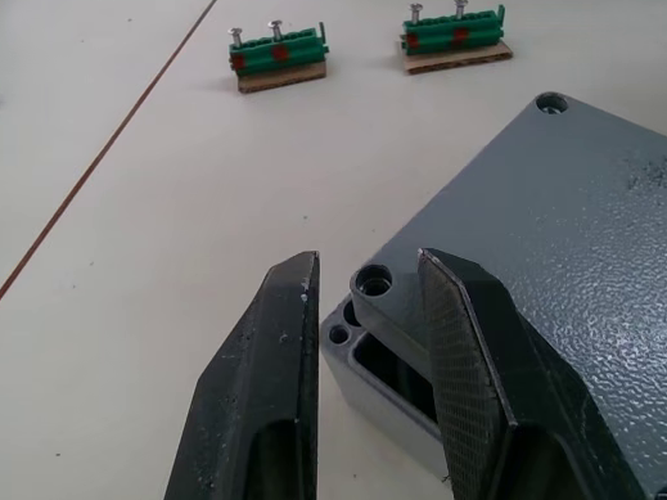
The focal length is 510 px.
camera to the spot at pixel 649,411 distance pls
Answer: About 89 mm
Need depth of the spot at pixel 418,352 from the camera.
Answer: About 101 mm
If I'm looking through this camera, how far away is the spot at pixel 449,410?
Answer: About 82 mm
